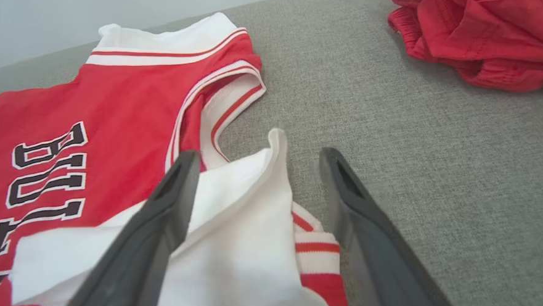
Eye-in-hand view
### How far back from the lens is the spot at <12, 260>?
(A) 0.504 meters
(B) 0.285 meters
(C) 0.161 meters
(C)

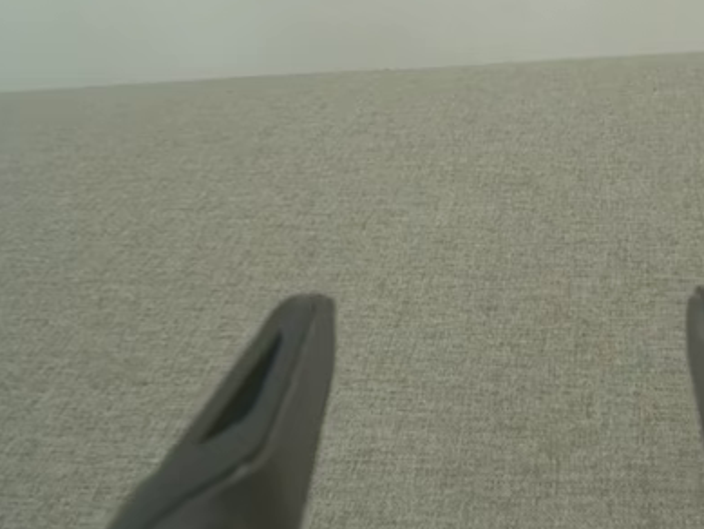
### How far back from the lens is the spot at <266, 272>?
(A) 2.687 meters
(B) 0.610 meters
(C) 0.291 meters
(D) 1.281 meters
(C)

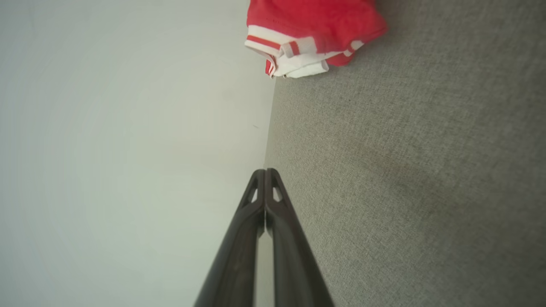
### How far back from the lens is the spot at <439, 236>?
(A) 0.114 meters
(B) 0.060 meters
(A)

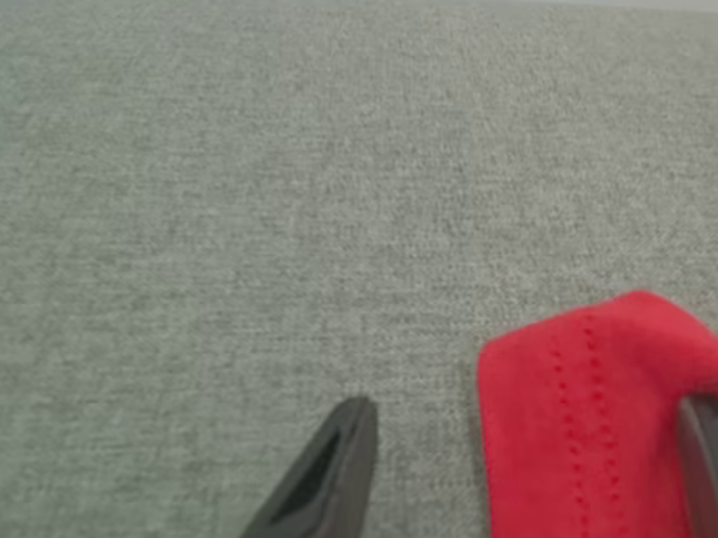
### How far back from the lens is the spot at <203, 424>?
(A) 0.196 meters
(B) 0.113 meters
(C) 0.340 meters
(B)

